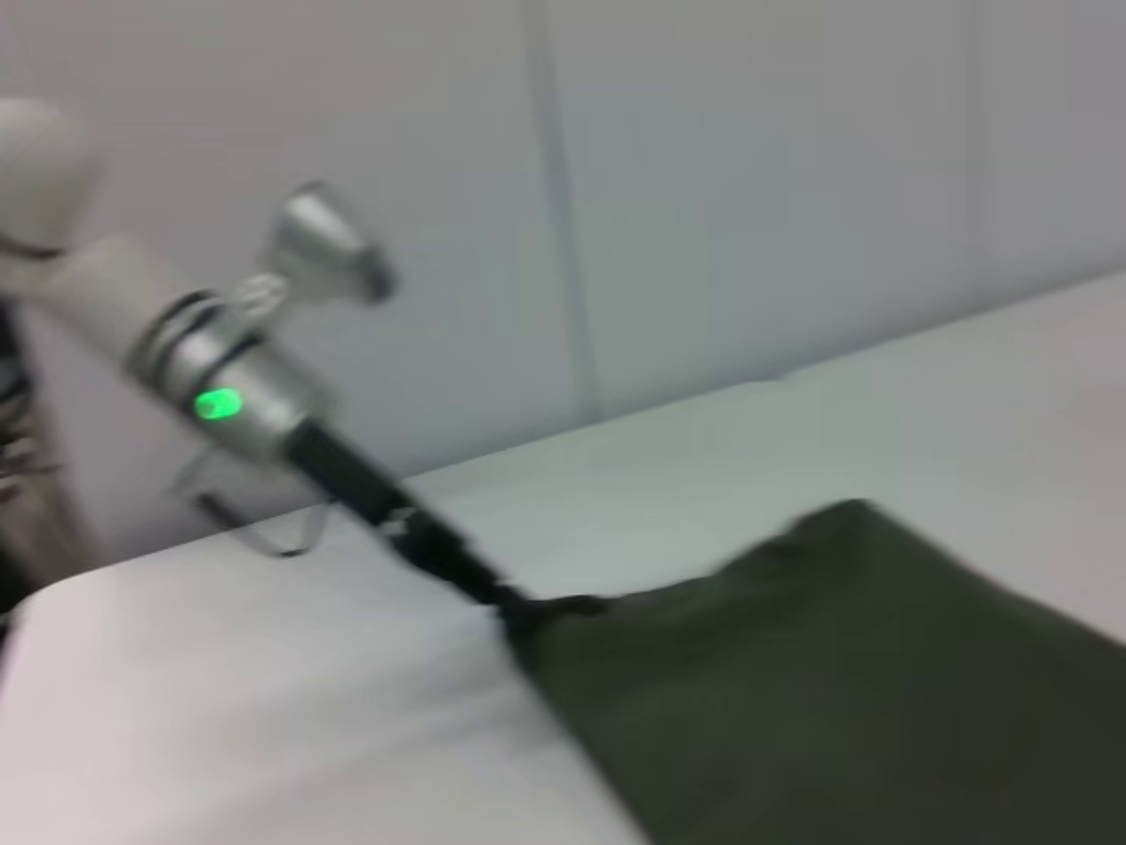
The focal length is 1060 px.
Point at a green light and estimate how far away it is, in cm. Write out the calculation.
Pixel: (220, 402)
Edge pixels: (194, 404), (243, 404)
Size in pixels = 243 − 194 = 49 px
Physical size ≈ 2.3 cm
Depth = focal length × physical size ÷ size in pixels = 1060 × 2.3 ÷ 49 = 49.8 cm
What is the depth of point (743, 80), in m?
0.84
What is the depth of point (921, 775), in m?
0.41
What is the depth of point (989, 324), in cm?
93.6
